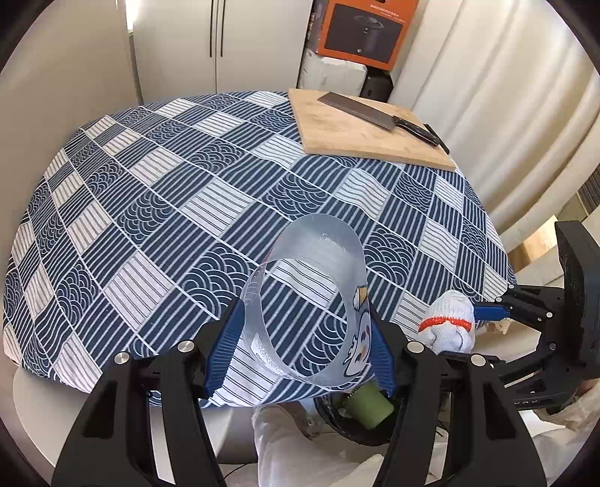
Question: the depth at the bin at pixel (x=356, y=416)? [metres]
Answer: 0.331 m.

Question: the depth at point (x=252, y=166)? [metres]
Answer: 0.327 m.

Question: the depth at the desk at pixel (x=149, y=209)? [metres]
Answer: 0.265 m.

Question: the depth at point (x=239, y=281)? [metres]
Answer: 0.241 m.

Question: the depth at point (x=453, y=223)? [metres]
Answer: 0.349 m.

